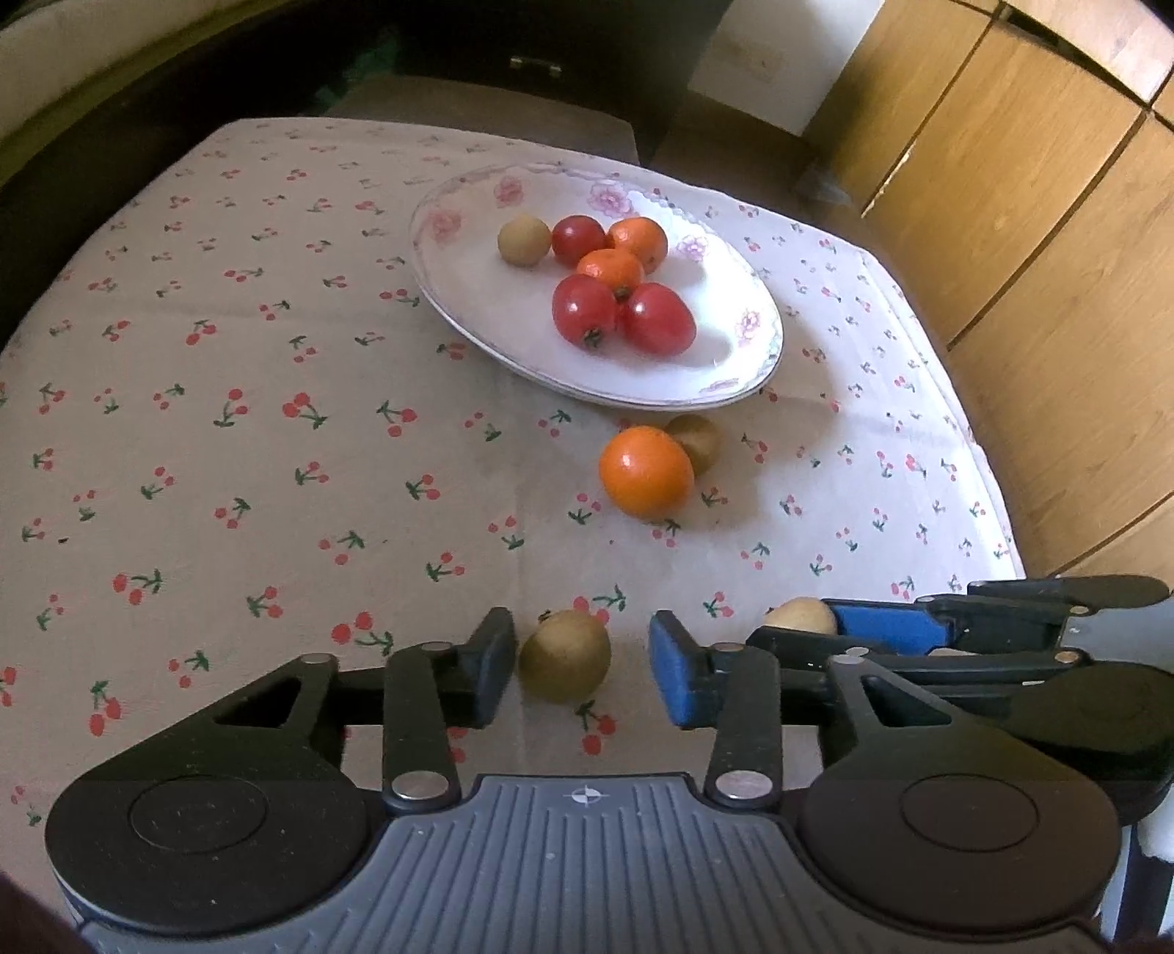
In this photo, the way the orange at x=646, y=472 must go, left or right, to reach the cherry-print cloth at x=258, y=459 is left.
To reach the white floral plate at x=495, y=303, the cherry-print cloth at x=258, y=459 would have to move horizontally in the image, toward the right.
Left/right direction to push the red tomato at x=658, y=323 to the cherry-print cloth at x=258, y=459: left.
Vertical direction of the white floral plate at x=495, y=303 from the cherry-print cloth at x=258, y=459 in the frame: up
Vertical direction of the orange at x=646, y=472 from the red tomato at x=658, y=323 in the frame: down
